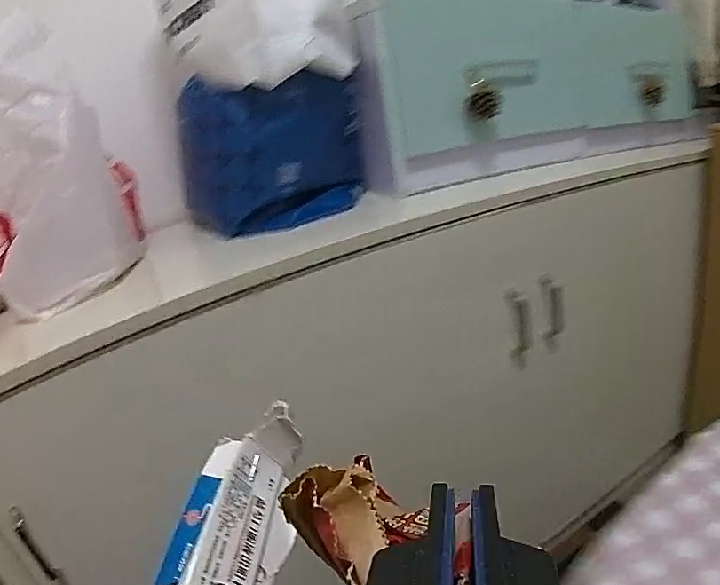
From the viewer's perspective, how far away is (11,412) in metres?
0.46

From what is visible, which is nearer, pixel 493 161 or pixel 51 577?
pixel 51 577

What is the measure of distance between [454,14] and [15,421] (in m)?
0.74

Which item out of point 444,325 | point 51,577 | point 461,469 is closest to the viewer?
point 51,577

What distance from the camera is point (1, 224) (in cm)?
61.8

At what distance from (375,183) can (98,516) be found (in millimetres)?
581

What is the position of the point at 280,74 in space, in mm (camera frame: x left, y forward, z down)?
(105, 637, -269)

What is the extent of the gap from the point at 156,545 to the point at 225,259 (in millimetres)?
345

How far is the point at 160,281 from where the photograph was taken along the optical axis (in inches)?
24.04

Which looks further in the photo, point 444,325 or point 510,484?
point 510,484

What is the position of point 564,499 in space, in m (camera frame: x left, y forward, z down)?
(-0.390, 0.955, 0.400)

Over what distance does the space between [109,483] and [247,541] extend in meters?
0.42

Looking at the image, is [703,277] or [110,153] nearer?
[110,153]

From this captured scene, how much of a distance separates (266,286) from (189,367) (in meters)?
0.12

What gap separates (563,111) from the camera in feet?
2.77

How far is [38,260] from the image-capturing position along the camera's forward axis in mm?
575

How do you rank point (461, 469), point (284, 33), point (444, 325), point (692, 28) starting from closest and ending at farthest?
1. point (284, 33)
2. point (444, 325)
3. point (461, 469)
4. point (692, 28)

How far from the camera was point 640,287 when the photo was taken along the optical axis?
906 mm

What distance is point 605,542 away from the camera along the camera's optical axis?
0.773ft

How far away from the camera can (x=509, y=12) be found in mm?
745

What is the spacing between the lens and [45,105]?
0.57 meters

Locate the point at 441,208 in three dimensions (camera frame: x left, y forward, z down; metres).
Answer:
(-0.099, 0.670, -0.105)

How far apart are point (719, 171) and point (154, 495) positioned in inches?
42.54
